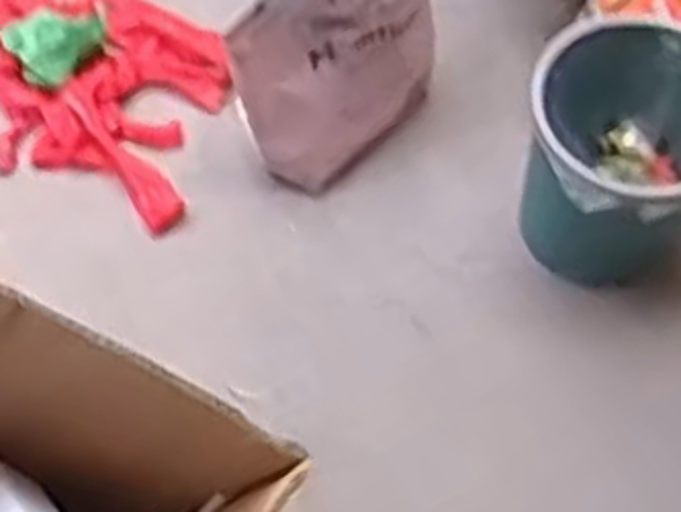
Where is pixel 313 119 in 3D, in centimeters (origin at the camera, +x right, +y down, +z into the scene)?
(-3.4, -16.9, 172.0)

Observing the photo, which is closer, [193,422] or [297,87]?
[193,422]

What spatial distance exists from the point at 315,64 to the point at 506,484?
1.831 feet

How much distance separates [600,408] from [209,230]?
21.20 inches

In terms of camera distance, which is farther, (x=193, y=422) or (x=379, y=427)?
(x=379, y=427)

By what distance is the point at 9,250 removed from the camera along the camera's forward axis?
1.715m

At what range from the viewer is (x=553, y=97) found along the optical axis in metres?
1.621

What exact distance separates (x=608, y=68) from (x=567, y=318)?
0.311 meters

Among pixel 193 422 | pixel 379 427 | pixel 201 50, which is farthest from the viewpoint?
pixel 201 50

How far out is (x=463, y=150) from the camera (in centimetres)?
192.6

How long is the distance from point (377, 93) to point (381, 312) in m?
0.271

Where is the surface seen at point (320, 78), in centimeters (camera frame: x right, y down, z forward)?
(-2.6, -21.6, 169.4)

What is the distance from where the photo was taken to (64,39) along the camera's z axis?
181.4 cm

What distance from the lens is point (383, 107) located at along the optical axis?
1.729 m

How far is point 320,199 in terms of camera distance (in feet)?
5.915

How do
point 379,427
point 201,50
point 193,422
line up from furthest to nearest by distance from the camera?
point 201,50 > point 379,427 > point 193,422

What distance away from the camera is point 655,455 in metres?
1.674

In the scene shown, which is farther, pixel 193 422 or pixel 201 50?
pixel 201 50

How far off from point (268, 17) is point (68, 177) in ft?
1.092

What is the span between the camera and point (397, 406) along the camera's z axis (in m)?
1.651

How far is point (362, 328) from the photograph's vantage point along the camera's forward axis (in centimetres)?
168.3

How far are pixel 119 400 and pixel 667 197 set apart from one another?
0.990 m

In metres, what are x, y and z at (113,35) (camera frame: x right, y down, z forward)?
(-0.308, -0.297, 1.868)
